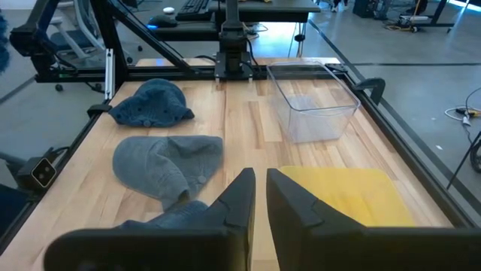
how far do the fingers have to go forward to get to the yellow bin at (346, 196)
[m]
That'd be 0.271 m.
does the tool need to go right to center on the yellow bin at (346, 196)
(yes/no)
yes
